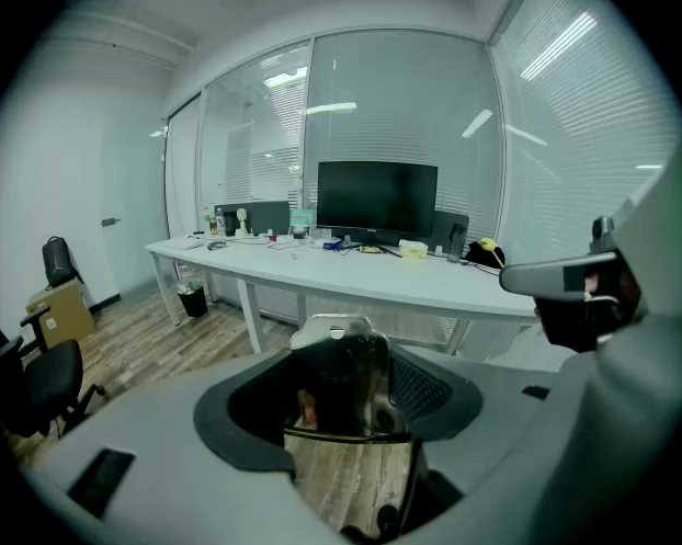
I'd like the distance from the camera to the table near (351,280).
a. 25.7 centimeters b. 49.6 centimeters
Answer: b.
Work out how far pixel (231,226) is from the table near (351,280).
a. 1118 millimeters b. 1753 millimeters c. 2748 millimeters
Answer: a.
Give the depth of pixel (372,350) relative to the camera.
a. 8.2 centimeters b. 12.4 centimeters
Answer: a.
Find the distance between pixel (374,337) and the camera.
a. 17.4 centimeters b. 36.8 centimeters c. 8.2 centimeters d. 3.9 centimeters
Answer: c.
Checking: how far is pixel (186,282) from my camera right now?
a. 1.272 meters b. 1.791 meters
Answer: a.
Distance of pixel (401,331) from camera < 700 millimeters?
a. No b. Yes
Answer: a.
